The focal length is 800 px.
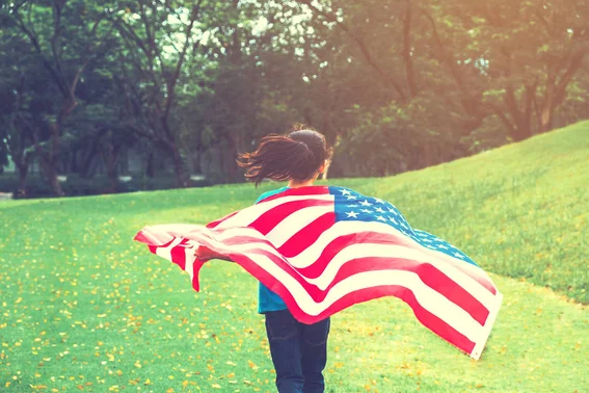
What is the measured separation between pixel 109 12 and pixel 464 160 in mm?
20536

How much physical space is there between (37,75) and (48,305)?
3679 cm

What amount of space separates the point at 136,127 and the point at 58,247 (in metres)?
26.7

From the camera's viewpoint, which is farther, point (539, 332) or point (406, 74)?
point (406, 74)

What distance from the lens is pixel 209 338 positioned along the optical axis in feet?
32.5

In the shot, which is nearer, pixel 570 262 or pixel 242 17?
pixel 570 262

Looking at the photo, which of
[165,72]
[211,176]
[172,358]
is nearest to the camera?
[172,358]

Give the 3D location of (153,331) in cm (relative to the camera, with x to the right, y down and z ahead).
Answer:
(-184, 175, 1040)

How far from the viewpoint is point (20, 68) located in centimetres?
4440

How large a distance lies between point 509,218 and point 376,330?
27.5 feet

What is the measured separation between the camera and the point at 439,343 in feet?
32.7

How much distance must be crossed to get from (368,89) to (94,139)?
2004cm

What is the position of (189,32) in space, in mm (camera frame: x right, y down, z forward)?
(-5220, -8139, 39633)

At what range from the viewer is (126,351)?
919 centimetres

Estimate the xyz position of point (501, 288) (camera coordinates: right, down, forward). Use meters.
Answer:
(3.46, 1.54, 13.39)

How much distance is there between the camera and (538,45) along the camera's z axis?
32.8 meters

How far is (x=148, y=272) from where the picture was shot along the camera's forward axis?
15.4m

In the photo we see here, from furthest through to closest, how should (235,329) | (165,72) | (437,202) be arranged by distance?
(165,72) → (437,202) → (235,329)

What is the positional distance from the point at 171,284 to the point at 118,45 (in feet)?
102

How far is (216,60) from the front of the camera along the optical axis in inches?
1916

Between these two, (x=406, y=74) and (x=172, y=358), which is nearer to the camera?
(x=172, y=358)

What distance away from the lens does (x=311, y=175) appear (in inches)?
192

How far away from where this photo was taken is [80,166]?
66.2 metres
